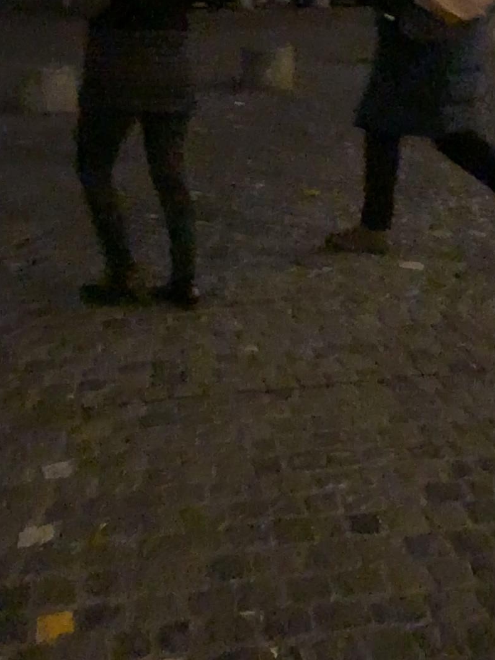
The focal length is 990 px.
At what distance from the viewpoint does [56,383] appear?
302 cm

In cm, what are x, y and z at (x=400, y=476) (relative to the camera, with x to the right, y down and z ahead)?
(37, 35, 242)

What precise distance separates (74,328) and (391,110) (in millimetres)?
1471

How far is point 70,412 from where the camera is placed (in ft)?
9.29

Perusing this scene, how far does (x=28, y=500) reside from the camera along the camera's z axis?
238 cm

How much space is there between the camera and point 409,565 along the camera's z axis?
2073mm

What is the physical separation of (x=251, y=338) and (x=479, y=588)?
147 cm

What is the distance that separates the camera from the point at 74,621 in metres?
1.95

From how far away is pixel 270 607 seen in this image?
1964 mm

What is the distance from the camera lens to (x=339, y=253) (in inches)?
163

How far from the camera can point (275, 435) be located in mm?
2648

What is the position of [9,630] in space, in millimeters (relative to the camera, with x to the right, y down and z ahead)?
(-467, 590, 1931)

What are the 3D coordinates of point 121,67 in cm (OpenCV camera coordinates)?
(-42, -87, 323)

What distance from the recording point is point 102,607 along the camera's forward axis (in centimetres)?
199
